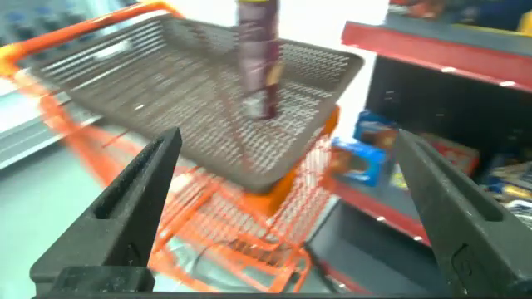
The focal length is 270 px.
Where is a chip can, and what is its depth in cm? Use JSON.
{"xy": [258, 58], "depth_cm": 38.3}
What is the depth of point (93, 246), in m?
0.071
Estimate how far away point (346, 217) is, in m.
1.047
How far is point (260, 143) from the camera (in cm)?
45.0
